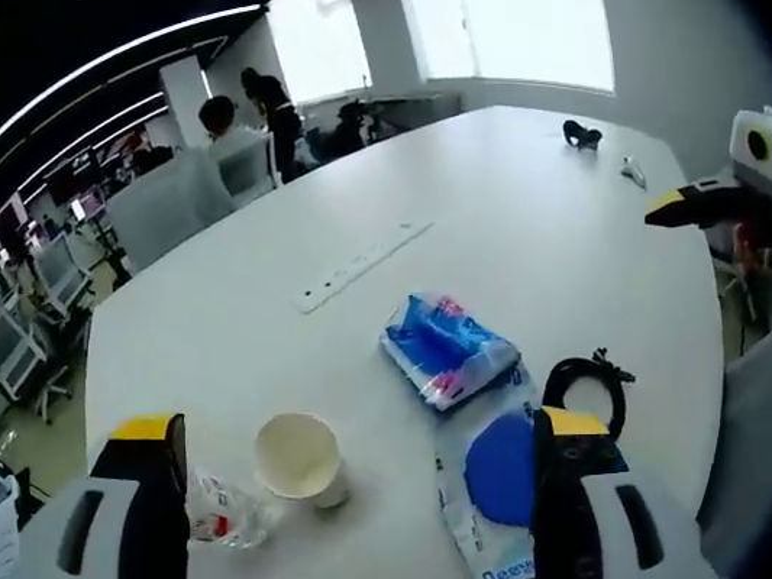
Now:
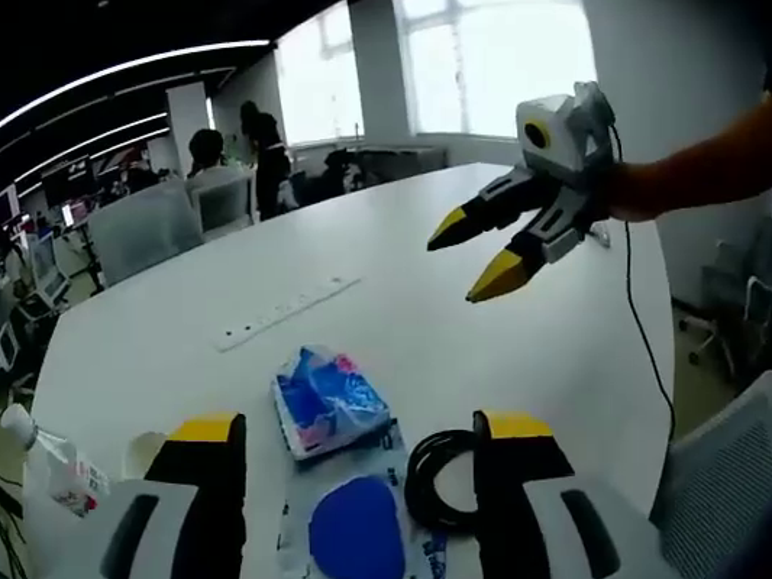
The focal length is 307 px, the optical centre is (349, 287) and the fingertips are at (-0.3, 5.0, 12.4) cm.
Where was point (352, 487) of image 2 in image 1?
[495, 427]
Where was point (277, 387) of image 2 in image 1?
[387, 340]
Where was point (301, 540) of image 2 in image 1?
[461, 492]
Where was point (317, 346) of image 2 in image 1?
[422, 292]
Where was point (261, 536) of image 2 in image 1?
[415, 499]
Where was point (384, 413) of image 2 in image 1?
[511, 348]
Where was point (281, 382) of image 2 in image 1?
[391, 334]
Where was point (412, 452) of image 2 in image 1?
[547, 381]
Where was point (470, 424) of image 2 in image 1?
[589, 356]
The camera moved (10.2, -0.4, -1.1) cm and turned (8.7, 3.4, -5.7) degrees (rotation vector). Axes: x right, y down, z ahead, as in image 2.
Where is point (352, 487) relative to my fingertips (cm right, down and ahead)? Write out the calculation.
In image 1: (495, 427)
Lens distortion: too large to triangulate
Estimated depth ≈ 22.8 cm
Right of the camera ≈ 0.3 cm
Down from the camera ≈ 17.6 cm
Offset = (right, down, depth) - fingertips = (0.3, 17.6, 22.8) - (-0.3, 5.0, 12.4) = (0.6, 12.6, 10.4) cm
Would the fingertips close on that exact spot? no
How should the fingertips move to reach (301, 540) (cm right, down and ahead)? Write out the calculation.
In image 1: (461, 492)
Lens distortion: too large to triangulate
Estimated depth ≈ 18.6 cm
Right of the camera ≈ -3.9 cm
Down from the camera ≈ 20.8 cm
Offset = (right, down, depth) - fingertips = (-3.9, 20.8, 18.6) - (-0.3, 5.0, 12.4) = (-3.6, 15.8, 6.2) cm
Would the fingertips close on that exact spot? no
